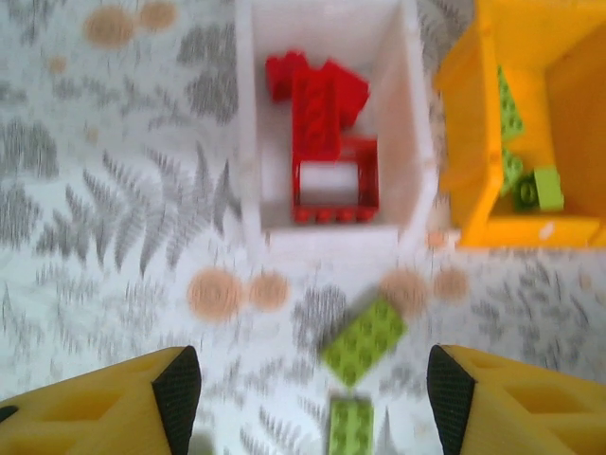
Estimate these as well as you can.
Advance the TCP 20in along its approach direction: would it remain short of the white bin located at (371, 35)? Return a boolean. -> False
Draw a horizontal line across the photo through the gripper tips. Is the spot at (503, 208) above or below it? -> Above
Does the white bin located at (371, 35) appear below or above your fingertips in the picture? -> Above
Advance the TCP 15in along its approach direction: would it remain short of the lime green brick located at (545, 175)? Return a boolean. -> False
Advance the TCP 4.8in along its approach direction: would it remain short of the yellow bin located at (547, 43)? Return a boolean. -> True
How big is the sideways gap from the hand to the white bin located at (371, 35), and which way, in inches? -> 1.8in to the right
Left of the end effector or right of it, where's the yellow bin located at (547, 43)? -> Right
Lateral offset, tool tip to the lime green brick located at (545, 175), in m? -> 0.184m to the right
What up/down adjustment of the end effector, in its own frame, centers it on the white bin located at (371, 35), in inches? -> 3.2in up
